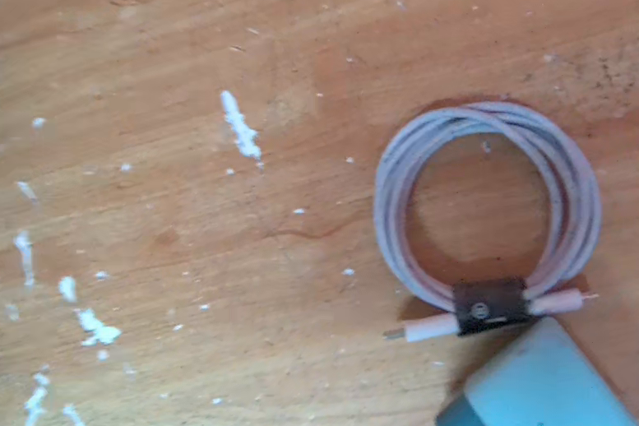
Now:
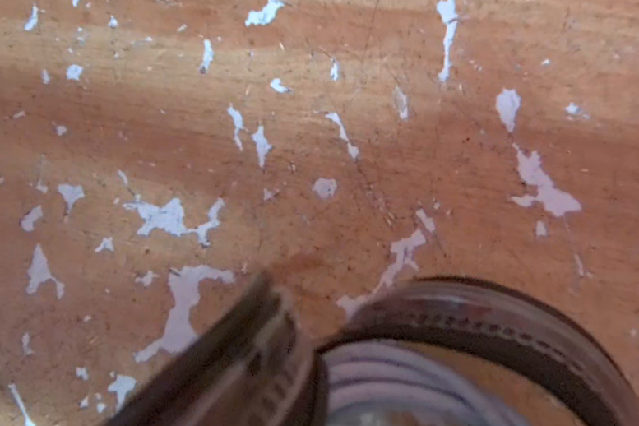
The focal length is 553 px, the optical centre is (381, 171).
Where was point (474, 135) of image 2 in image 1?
[54, 313]
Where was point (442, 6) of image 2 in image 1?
[18, 241]
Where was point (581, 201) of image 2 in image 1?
[118, 328]
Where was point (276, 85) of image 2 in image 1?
out of view
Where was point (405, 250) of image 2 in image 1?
[34, 404]
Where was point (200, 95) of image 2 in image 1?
out of view
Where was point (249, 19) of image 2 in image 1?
out of view
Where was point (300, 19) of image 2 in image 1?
out of view
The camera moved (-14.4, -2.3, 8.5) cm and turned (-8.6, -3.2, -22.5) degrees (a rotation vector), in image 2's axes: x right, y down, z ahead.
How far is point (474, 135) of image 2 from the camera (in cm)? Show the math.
Match in image 1: (54, 313)
Lens distortion: small, but non-square pixels can throw off triangulation
Estimated depth ≈ 14.1 cm
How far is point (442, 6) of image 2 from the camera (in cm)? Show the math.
Match in image 1: (18, 241)
Lens distortion: small, but non-square pixels can throw off triangulation
Estimated depth ≈ 14.5 cm
